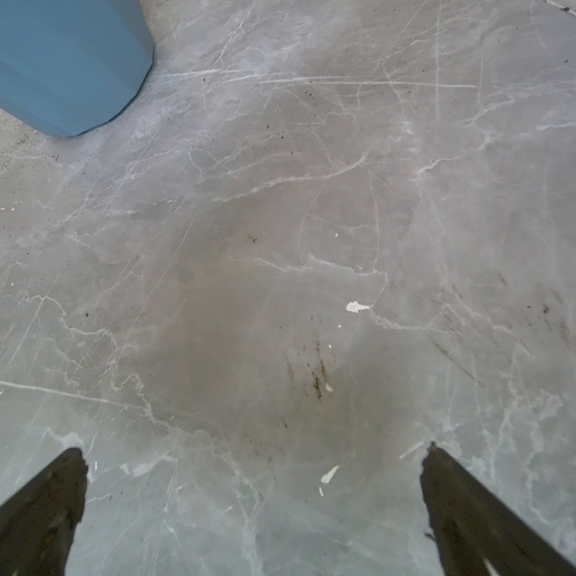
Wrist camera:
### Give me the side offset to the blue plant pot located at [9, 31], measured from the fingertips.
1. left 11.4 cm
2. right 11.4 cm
1

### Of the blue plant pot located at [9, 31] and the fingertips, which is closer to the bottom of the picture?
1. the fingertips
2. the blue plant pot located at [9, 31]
1

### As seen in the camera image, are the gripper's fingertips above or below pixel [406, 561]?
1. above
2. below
1

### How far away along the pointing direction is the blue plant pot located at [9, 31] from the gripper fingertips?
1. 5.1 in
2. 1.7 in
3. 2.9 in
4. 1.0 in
1

